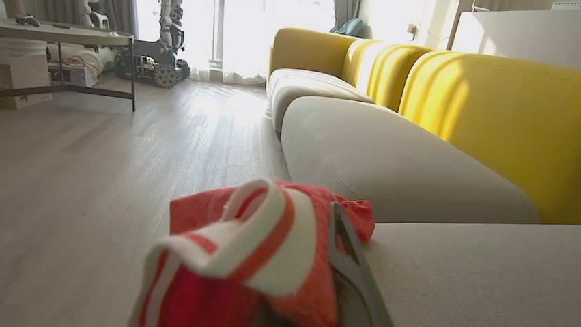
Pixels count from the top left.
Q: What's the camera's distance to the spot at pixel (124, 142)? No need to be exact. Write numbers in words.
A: one hundred eighty-three centimetres
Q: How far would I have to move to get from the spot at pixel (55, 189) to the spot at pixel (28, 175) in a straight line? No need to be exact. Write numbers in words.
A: eighteen centimetres
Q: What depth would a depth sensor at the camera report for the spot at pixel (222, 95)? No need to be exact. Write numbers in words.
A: three hundred twenty-one centimetres
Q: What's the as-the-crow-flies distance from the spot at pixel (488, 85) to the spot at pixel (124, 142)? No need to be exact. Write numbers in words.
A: one hundred seventy-one centimetres
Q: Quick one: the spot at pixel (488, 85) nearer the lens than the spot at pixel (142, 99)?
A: yes
